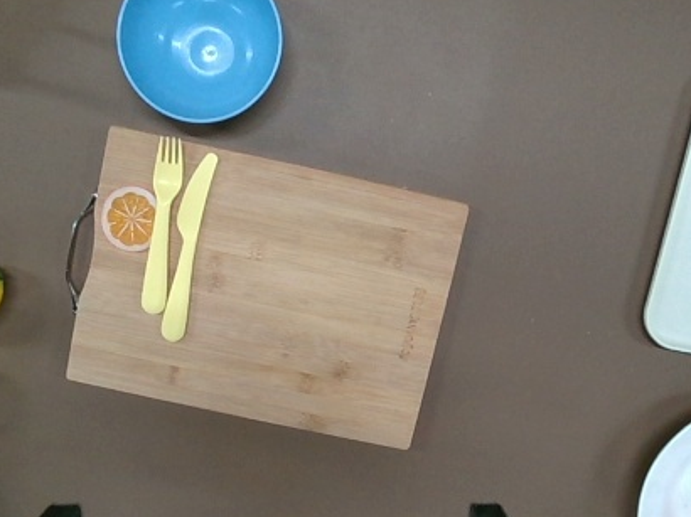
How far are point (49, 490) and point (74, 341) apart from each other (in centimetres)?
15.7

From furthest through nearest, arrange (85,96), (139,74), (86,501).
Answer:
(86,501), (85,96), (139,74)

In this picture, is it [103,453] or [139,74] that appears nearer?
[139,74]

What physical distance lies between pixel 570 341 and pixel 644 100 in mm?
233

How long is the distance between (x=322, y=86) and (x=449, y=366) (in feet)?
0.939

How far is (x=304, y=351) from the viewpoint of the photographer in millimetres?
602

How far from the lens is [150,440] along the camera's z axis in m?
0.616

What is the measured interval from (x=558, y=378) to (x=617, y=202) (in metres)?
0.175

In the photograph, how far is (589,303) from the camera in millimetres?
628

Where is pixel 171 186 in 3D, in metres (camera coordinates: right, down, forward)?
(-0.155, -0.064, 0.575)

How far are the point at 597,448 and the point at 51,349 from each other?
536 millimetres

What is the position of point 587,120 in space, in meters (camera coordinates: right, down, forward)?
(0.222, -0.127, 0.610)

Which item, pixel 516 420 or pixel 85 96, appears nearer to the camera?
pixel 85 96

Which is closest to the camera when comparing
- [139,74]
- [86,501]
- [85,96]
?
[139,74]

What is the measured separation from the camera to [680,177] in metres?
0.617

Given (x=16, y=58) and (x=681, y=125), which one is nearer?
(x=16, y=58)

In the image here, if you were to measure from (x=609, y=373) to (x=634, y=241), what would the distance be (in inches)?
5.05

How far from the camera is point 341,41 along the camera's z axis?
0.589 meters

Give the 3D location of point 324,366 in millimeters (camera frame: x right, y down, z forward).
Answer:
(-20, 100, 604)

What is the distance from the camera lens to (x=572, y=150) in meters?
0.612

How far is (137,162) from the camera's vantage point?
22.68 inches

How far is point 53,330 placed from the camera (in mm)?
601

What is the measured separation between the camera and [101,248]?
0.582 meters
